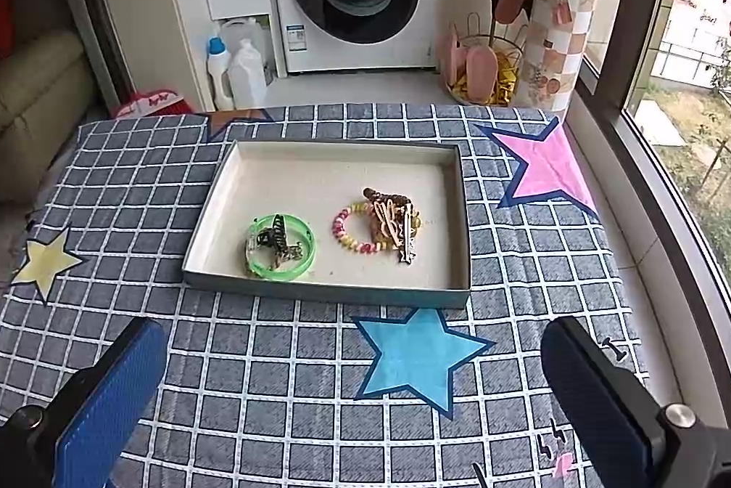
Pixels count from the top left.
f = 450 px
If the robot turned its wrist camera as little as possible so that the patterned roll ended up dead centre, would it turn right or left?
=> right
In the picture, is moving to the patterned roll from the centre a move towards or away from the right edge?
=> towards
